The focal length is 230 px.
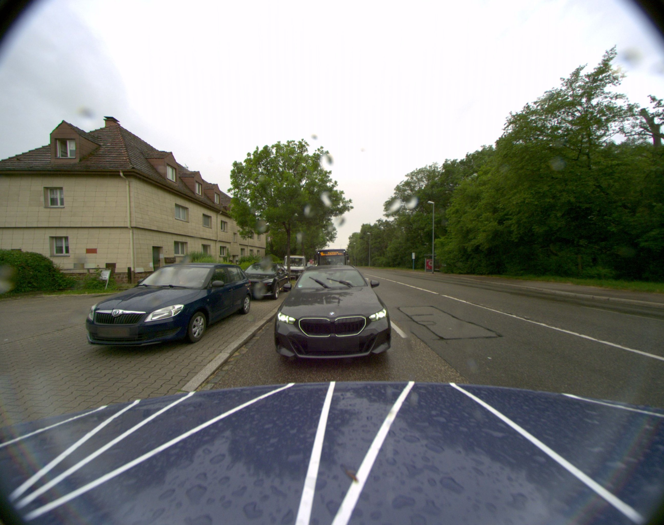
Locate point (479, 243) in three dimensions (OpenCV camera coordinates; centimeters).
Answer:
(1450, -215, 2314)

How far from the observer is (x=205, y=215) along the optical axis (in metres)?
20.5

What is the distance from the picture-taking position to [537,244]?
734 inches

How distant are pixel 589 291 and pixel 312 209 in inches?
619

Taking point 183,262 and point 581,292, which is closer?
point 581,292

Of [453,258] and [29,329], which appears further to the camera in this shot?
[453,258]

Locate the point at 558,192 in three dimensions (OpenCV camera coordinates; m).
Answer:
(13.02, -4.16, 13.47)

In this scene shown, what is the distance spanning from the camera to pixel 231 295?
18.7 ft

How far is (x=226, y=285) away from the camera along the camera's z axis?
5.74 m

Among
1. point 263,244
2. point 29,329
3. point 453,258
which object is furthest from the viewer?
point 263,244

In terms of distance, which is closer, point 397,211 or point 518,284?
point 518,284

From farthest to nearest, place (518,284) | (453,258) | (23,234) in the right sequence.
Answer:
(453,258) → (518,284) → (23,234)

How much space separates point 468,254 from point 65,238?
35.0 metres

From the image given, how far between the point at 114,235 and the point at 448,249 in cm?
3370

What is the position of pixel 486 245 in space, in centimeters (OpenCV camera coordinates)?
(1430, -182, 2176)

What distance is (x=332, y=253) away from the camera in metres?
20.2

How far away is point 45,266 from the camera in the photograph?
11.1m

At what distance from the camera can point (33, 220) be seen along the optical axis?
12543 millimetres

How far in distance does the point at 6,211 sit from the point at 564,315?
25318mm

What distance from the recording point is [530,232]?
18.3 meters

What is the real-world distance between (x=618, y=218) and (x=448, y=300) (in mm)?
12194

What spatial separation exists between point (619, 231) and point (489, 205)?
9120 millimetres

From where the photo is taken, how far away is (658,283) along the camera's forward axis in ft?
42.7
